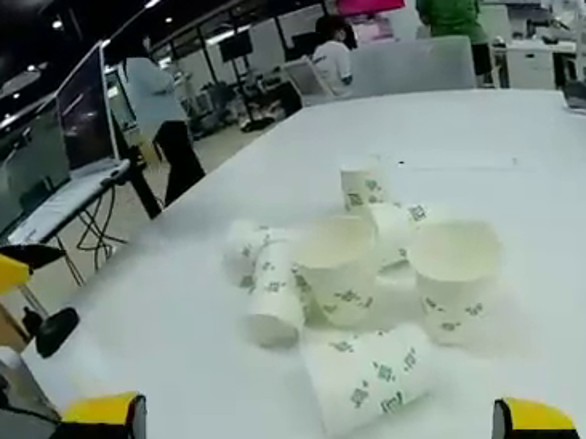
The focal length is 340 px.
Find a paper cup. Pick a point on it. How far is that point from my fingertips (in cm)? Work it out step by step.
Where the fingertips would meet: pixel (343, 373), depth ≈ 12.8 cm
Paper cup: pixel (335, 252), depth ≈ 26.6 cm
Forward = object depth - fingertip depth = 26.6 - 12.8 = 13.8 cm
Right of the fingertips ≈ 0.4 cm
Down from the fingertips ≈ -4.2 cm
Straight-line distance = √(forward² + right² + down²) = √(13.8² + 0.4² + (-4.2)²) = 14.4 cm
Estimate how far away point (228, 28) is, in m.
4.71
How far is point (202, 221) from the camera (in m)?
0.61
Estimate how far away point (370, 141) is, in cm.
72.6
